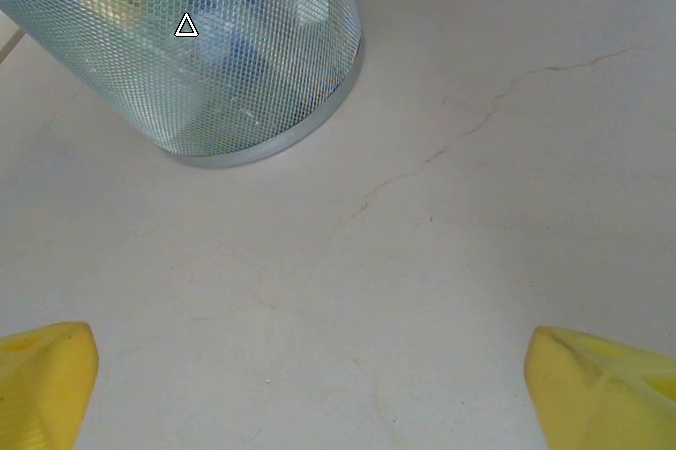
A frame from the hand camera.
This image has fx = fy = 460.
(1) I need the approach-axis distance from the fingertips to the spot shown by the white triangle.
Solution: 0.193 metres
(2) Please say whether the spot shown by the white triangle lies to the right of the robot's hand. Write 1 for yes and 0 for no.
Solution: 0
